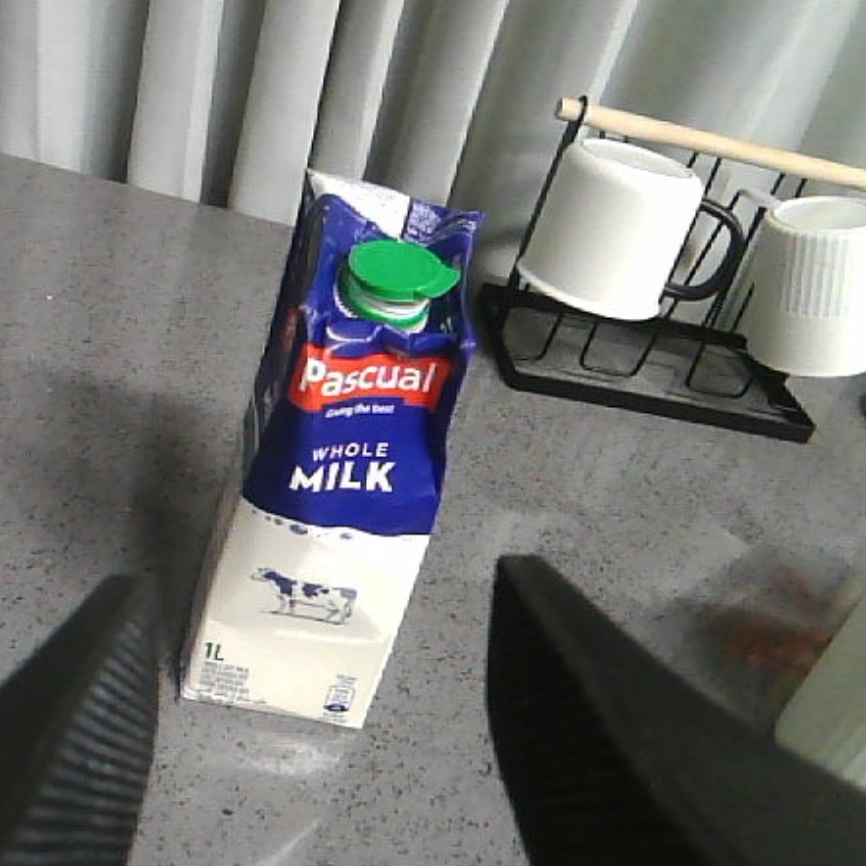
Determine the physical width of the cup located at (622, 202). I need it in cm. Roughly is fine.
approx. 13 centimetres
